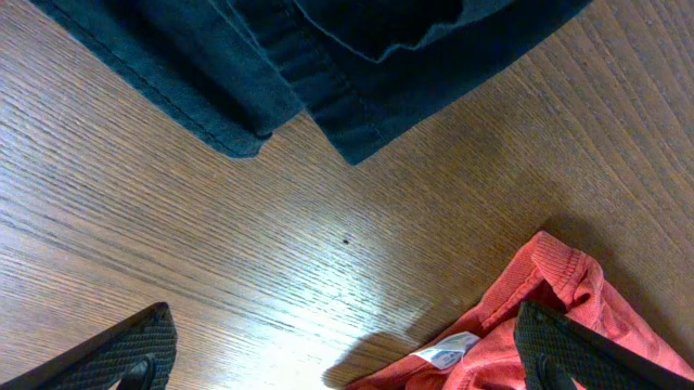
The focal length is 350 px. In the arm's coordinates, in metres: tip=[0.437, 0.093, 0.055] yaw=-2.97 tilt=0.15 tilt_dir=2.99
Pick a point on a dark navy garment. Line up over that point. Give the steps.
Dark navy garment: at (236, 63)
Spot straight below the gripper: (324, 202)
Gap right in the image: about -0.024 m
Gap up in the image: about 0.062 m
Image right, in the arm's axes = (cos(yaw), sin(yaw)) = (cos(-2.97), sin(-2.97)) = (-0.985, -0.171)
Image up, in the arm's axes = (-sin(yaw), cos(yaw)) = (0.171, -0.985)
Move = gap right * image right + gap up * image up = -0.024 * (-0.985, -0.171) + 0.062 * (0.171, -0.985) = (0.034, -0.057) m
Goal = tip + move = (0.437, 0.093) + (0.034, -0.057) = (0.471, 0.036) m
Distance to move = sqrt(0.034^2 + (-0.057)^2) = 0.066 m
Lined up to begin with (within 0.02 m)? 0.066 >= 0.02, so no
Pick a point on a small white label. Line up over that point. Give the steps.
Small white label: at (447, 352)
Spot straight below the gripper: (324, 202)
Gap right in the image: about 0.068 m
Gap up in the image: about -0.101 m
Image right, in the arm's axes = (cos(yaw), sin(yaw)) = (cos(-2.97), sin(-2.97)) = (-0.985, -0.171)
Image up, in the arm's axes = (-sin(yaw), cos(yaw)) = (0.171, -0.985)
Move = gap right * image right + gap up * image up = 0.068 * (-0.985, -0.171) + (-0.101) * (0.171, -0.985) = (-0.084, 0.088) m
Goal = tip + move = (0.437, 0.093) + (-0.084, 0.088) = (0.353, 0.181) m
Distance to move = sqrt((-0.084)^2 + 0.088^2) = 0.122 m
Lined up to begin with (within 0.02 m)? 0.122 >= 0.02, so no
